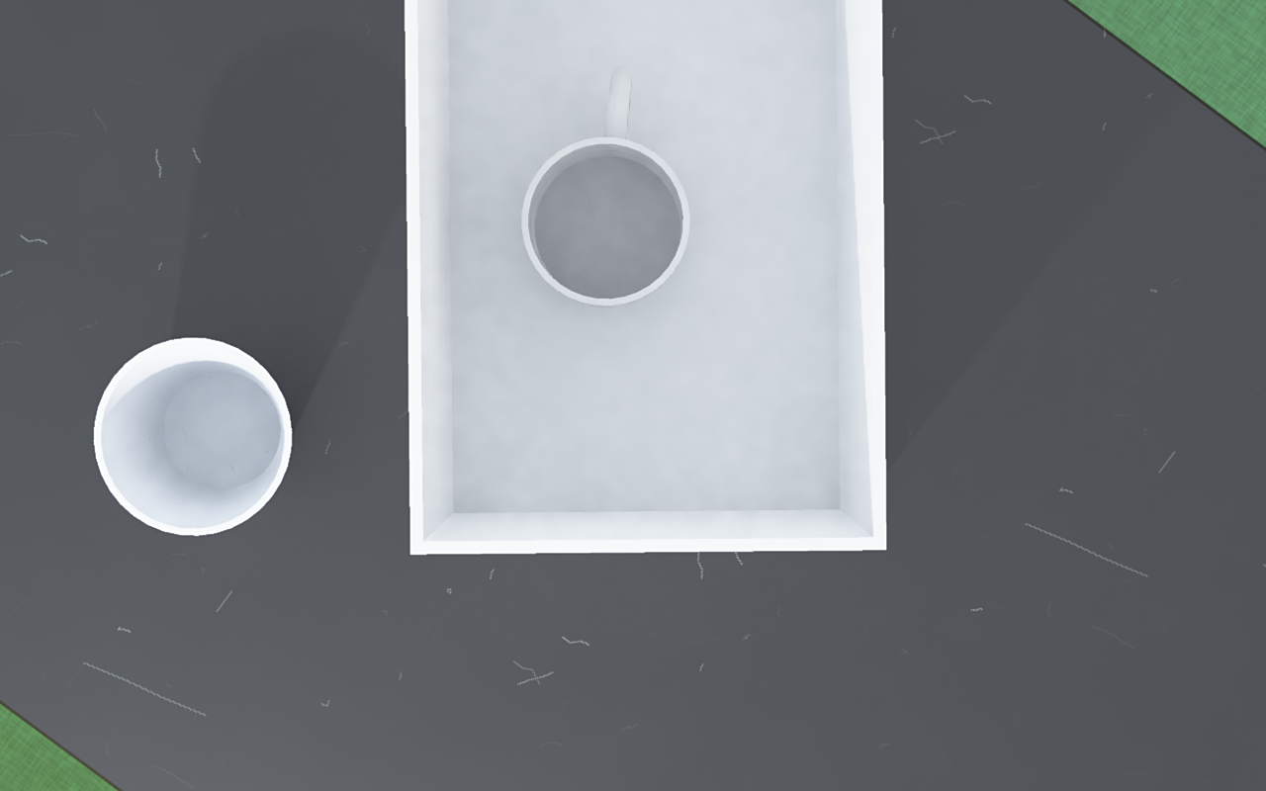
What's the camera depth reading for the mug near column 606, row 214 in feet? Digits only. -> 5.0
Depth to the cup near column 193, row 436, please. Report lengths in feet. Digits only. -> 5.0
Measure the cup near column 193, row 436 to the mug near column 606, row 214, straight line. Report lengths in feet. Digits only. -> 0.8
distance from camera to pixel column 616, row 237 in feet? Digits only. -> 5.0
